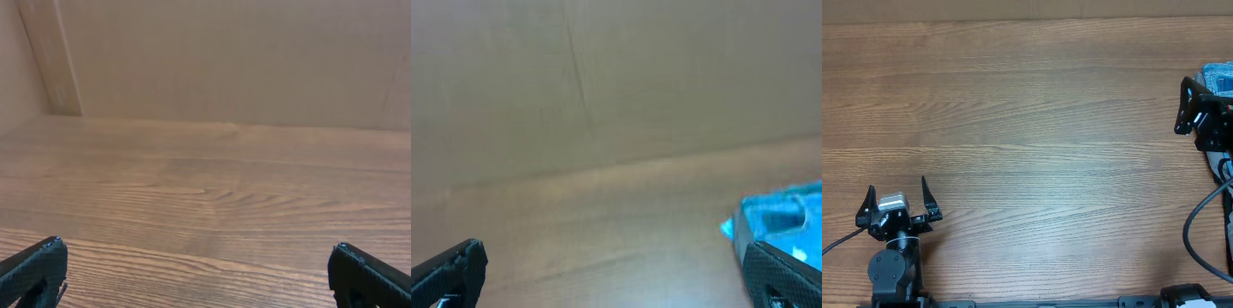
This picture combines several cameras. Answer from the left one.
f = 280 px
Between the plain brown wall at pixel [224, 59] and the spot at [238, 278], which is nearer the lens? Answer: Pretty sure it's the spot at [238, 278].
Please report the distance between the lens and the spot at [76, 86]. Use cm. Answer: The spot at [76, 86] sits about 64.7 cm away.
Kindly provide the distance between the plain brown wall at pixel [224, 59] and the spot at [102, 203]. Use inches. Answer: Close to 14.3 in.
